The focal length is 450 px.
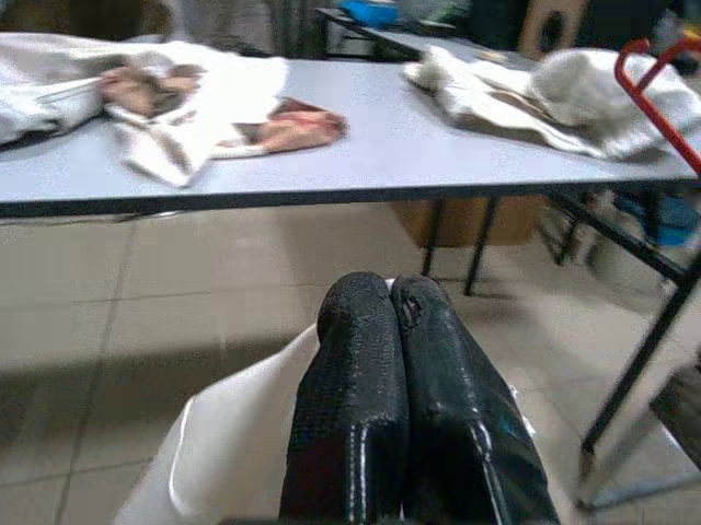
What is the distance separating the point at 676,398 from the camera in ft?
2.379

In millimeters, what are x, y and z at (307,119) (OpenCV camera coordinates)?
(-57, -170, 533)

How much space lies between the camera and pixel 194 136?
48.1 centimetres

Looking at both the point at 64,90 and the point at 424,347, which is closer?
the point at 424,347

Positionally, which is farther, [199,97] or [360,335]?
[199,97]

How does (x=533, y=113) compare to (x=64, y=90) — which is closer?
(x=64, y=90)

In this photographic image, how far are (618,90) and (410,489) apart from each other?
70.1cm

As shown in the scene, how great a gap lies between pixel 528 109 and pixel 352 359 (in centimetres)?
72.0

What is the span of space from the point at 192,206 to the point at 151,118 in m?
0.163

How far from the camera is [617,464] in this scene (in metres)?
0.819

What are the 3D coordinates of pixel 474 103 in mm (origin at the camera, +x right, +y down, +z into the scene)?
(175, -231, 650)

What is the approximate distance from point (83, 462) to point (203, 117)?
744 millimetres

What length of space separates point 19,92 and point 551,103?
69.7 cm

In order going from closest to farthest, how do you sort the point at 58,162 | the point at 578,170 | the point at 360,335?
1. the point at 360,335
2. the point at 58,162
3. the point at 578,170

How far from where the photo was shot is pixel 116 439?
0.902m

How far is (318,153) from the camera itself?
0.512 meters

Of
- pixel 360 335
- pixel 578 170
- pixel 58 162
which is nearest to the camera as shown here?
pixel 360 335

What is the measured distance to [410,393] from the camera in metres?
0.062

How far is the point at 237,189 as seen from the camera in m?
0.418

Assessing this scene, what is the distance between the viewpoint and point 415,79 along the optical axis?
0.811m

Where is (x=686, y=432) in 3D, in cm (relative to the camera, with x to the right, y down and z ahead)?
(52.7, 27.4, 70.4)

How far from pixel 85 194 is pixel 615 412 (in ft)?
3.294

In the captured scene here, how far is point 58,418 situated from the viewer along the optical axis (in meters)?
0.918
